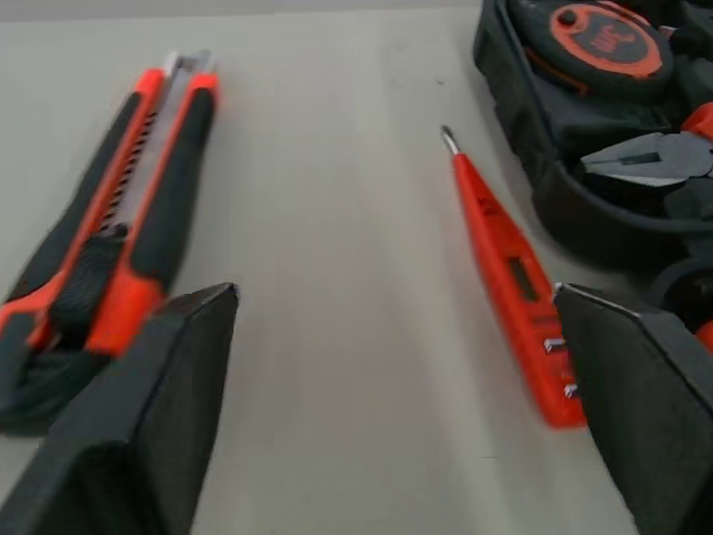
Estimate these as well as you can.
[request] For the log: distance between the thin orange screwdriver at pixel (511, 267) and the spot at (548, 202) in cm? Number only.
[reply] 2.9
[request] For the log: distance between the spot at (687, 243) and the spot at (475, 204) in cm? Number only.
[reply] 6.6
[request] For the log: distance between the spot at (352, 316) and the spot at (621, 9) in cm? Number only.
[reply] 19.0
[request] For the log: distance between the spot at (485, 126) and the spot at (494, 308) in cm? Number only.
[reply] 9.3
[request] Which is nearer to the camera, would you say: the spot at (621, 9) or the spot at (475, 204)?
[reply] spot at (475, 204)
